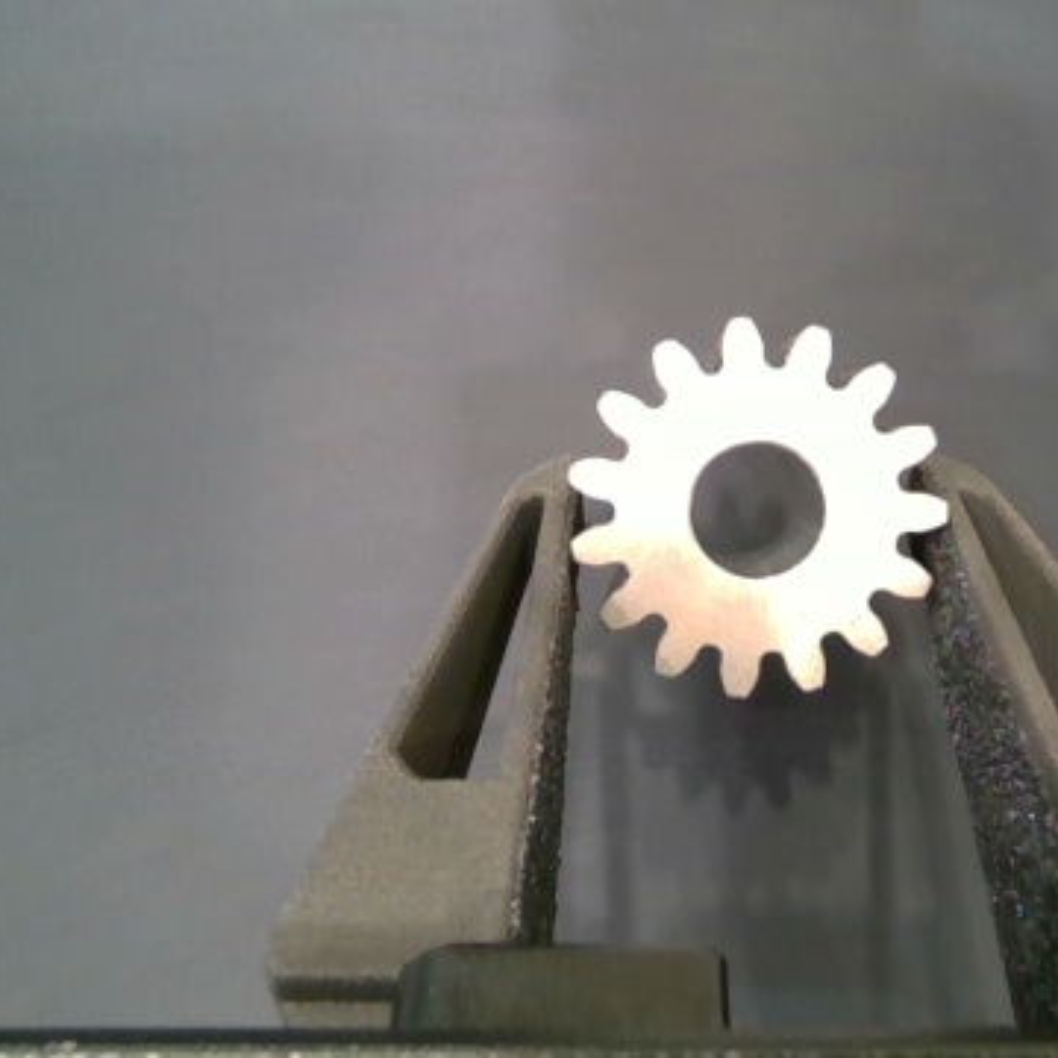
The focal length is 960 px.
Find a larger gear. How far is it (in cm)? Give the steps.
Position in the image: (747, 407)
Opposite edges: (752, 321), (766, 652)
Span in the image = sqrt((766 - 752)^2 + (652 - 321)^2) = 331 px
Actual span: about 3.6 cm
Distance from the camera = focal length * actual span / span in the image = 960 * 3.6 / 331 = 10.4 cm
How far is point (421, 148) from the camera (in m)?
0.165
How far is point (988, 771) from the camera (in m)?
0.090
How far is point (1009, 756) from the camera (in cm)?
8.4
